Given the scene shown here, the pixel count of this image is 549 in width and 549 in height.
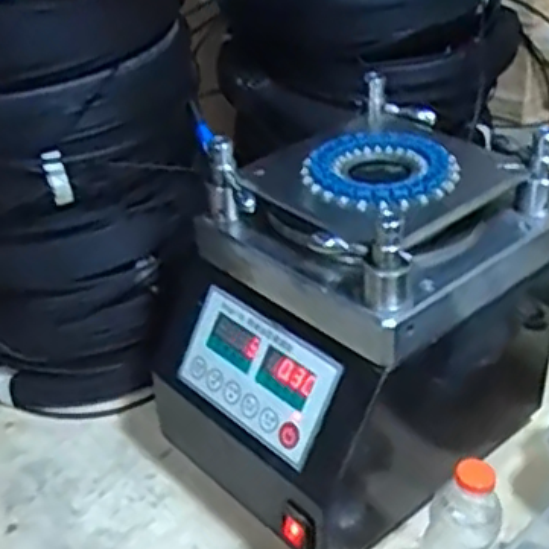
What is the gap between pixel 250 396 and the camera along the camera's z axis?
26.42 inches

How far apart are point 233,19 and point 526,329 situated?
48.7cm

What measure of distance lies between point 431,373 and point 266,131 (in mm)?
381

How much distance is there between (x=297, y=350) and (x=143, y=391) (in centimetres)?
25.9

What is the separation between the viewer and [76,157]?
71.7cm

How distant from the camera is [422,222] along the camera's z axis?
2.067ft

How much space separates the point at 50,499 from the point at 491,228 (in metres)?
0.448

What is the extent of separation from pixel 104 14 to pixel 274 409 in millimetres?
353

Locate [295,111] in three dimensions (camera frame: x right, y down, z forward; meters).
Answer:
(0.024, -0.183, 0.976)

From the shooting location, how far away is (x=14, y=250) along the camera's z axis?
29.95 inches

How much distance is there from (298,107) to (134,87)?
0.291 meters

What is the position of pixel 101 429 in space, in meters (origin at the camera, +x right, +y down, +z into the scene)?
(-0.171, 0.153, 0.833)

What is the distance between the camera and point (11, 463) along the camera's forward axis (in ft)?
2.617

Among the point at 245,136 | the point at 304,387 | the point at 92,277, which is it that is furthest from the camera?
the point at 245,136

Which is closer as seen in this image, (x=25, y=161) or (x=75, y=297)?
(x=25, y=161)

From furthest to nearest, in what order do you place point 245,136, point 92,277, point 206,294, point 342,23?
point 245,136 → point 342,23 → point 92,277 → point 206,294

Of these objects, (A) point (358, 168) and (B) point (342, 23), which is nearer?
(A) point (358, 168)

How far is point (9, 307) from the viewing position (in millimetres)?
794

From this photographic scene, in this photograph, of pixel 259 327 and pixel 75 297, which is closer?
pixel 259 327

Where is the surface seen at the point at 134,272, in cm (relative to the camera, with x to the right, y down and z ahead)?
(-12.9, -0.1, 78.8)

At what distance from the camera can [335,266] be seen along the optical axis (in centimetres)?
65.6

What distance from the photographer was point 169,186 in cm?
81.4

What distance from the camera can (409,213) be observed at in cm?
63.5
